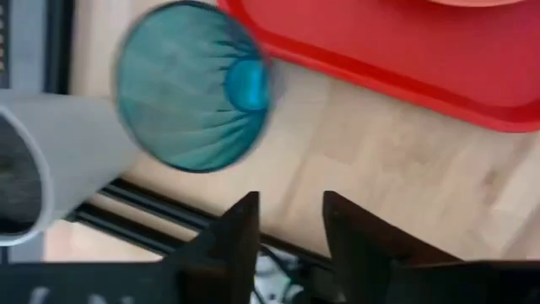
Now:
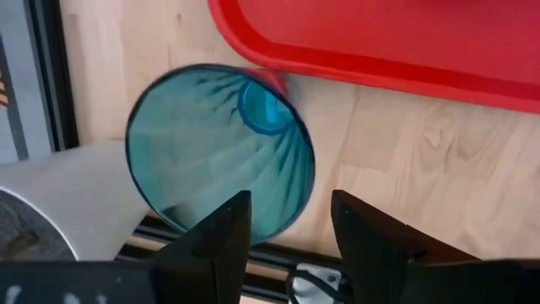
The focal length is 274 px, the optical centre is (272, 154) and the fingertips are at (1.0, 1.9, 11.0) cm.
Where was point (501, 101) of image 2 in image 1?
[465, 115]
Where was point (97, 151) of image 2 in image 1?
[87, 103]
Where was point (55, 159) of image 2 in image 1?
[44, 97]
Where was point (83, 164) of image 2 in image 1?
[72, 108]
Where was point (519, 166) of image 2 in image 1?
[466, 177]
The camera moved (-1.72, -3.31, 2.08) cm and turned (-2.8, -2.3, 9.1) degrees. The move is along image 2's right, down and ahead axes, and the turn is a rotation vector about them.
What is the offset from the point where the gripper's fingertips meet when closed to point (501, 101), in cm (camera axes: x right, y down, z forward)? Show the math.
Same point in image 1: (465, 115)
Lens distortion: small
Without the rotation = (465, 115) rotated by (2.8, 2.3, -9.1) degrees = (474, 68)
Disparity in y = 68 - 101 = -33 px
Pixels from centre = 68 - 154 = -86 px
Depth = (focal length · move down - pixels from centre · move ahead) / disparity = (274 · (-3.31) - (-86) · 2.08) / (-33) = (-906.94 - (-178.88)) / (-33) = -728.06 / (-33) = 22.1 cm
Right of the camera ≈ 18.7 cm
Down from the camera ≈ -4.3 cm
Offset = (right, down, depth) - fingertips = (18.7, -4.3, 22.1) - (1.0, 1.9, 11.0) = (17.7, -6.2, 11.1) cm
Would the fingertips close on that exact spot? no
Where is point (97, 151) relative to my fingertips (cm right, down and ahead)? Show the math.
Same point in image 1: (87, 103)
Lens distortion: small
Without the rotation = (87, 103) rotated by (2.8, 2.3, -9.1) degrees = (95, 119)
Disparity in y = 119 - 151 = -32 px
Pixels from centre = 119 - 154 = -35 px
Depth = (focal length · move down - pixels from centre · move ahead) / disparity = (274 · (-3.31) - (-35) · 2.08) / (-32) = (-906.94 - (-72.8)) / (-32) = -834.14 / (-32) = 26.1 cm
Right of the camera = (x - centre x) · depth / focal length = (97 - 272) · 26.1 / 274 = -16.7 cm
Down from the camera = (y - centre y) · depth / focal length = (151 - 154) · 26.1 / 274 = -0.3 cm
Offset = (right, down, depth) - fingertips = (-16.7, -0.3, 26.1) - (1.0, 1.9, 11.0) = (-17.7, -2.2, 15.1) cm
Would the fingertips close on that exact spot? no
